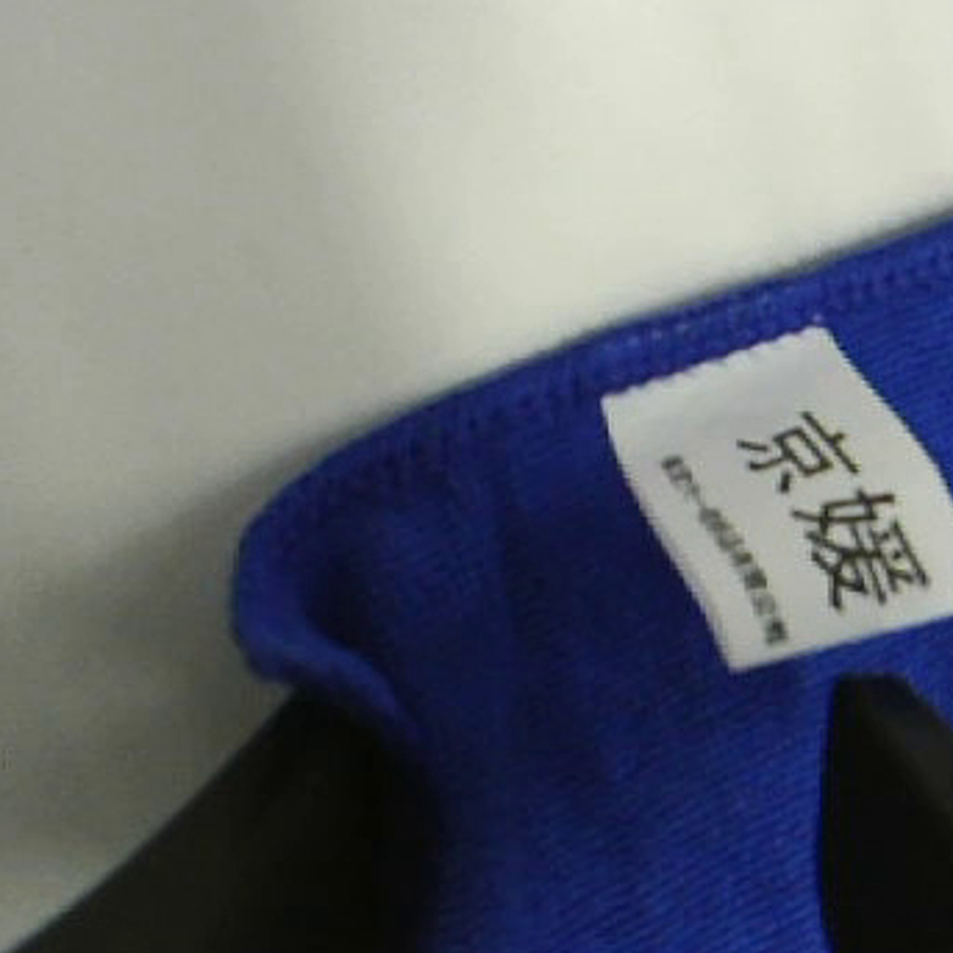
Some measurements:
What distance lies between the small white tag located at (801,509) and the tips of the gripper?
1.3 inches.

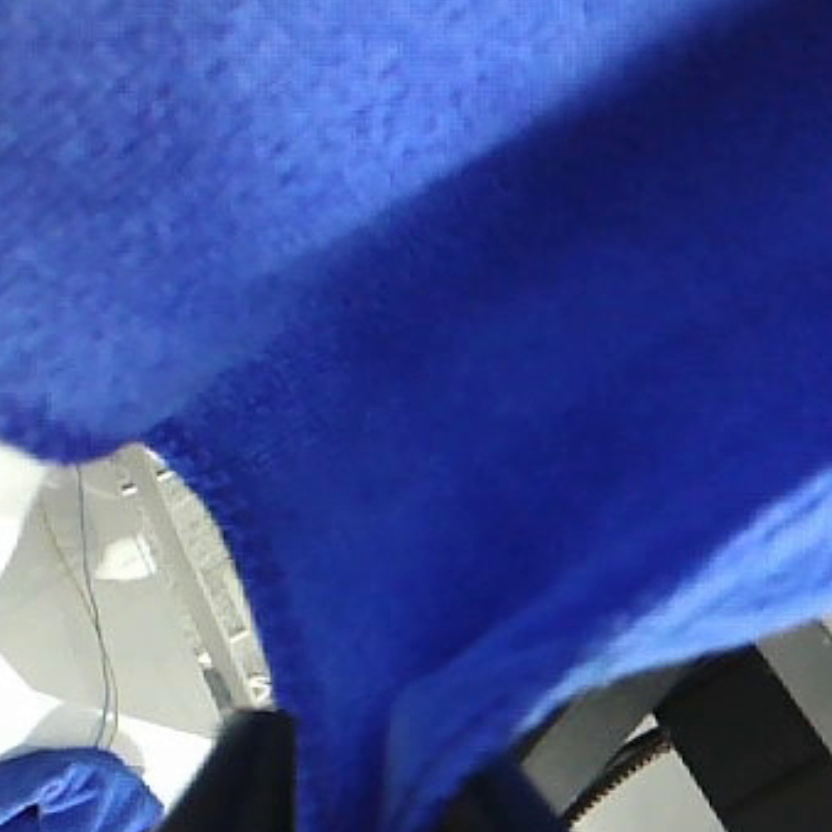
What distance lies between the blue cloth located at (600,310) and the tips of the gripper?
2.1 inches.

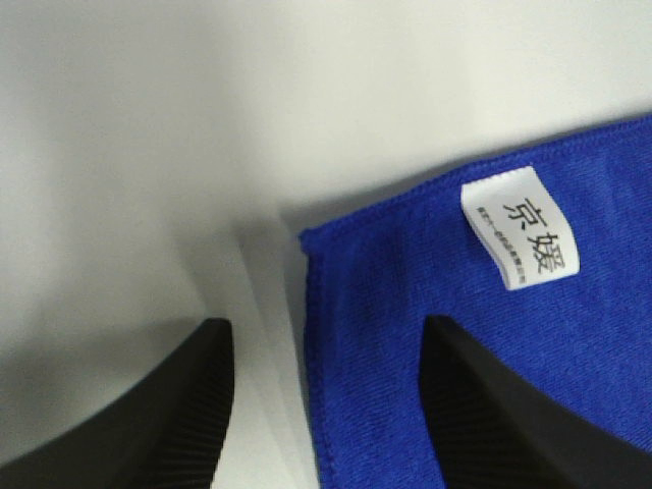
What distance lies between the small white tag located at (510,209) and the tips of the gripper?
2.7 inches.

